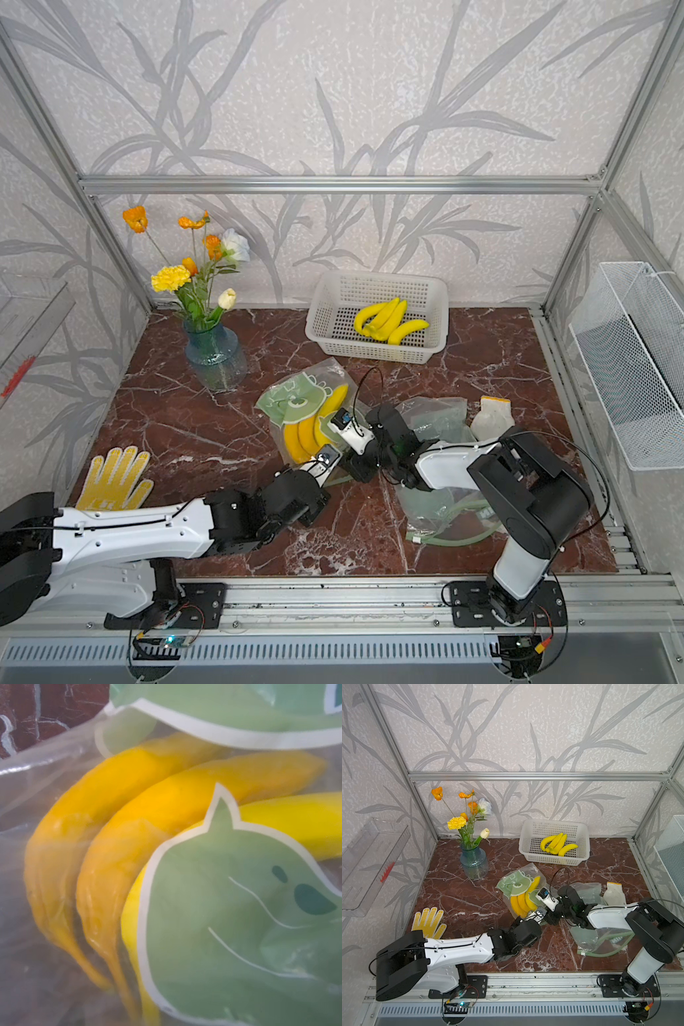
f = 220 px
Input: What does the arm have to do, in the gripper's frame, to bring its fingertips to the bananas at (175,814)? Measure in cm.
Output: 1.8 centimetres to the right / 6.5 centimetres up / 6.5 centimetres forward
